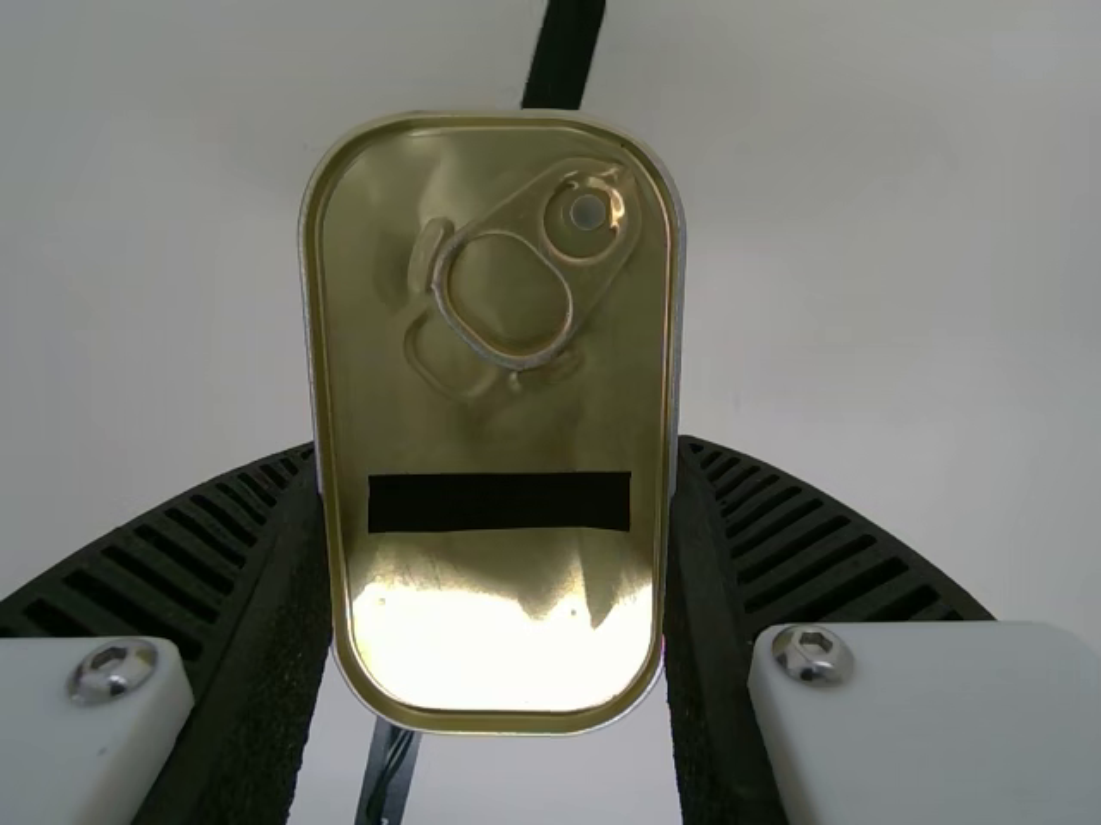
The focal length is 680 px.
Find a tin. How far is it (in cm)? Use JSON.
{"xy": [501, 421], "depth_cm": 9.8}
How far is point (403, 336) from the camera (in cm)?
9.6
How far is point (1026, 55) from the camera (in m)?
0.234
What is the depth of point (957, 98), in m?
0.235
